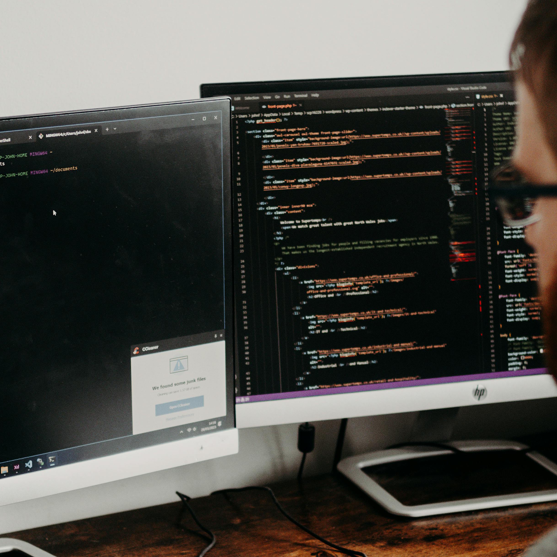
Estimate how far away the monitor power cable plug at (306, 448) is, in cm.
166.2
